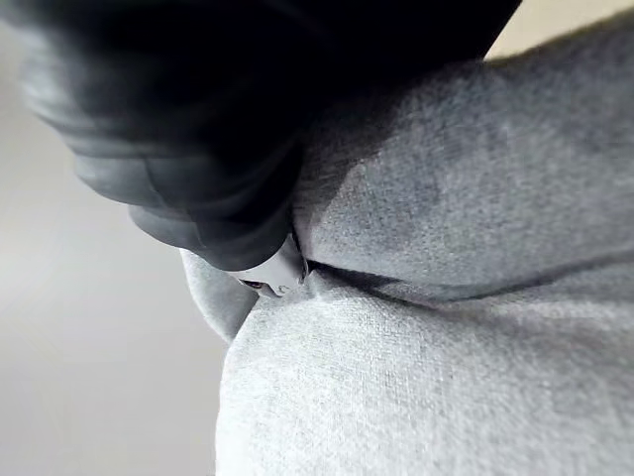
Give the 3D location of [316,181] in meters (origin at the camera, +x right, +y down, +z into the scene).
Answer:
(0.002, -0.017, 0.076)

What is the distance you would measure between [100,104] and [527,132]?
88mm

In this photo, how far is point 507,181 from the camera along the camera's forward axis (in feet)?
0.25

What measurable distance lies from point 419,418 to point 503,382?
2.4 centimetres

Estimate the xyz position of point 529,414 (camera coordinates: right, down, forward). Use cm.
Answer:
(5.2, 3.9, 7.1)

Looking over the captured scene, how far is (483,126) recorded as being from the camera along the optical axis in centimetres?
7.1

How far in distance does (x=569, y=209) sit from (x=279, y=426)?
0.10 meters

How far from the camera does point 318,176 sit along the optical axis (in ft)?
0.25

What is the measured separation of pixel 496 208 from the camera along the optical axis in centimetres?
7.9

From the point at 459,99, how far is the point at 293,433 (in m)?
0.10

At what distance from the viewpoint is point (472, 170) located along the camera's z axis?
0.254ft

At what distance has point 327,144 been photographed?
0.08m

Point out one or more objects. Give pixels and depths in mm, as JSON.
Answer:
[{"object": "cushion", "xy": [425, 347], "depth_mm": 81}]

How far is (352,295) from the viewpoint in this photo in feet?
0.32

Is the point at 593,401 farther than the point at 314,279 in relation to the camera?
No

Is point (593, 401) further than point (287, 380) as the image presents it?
No

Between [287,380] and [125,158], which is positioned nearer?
[125,158]

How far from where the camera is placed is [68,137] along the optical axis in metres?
0.06
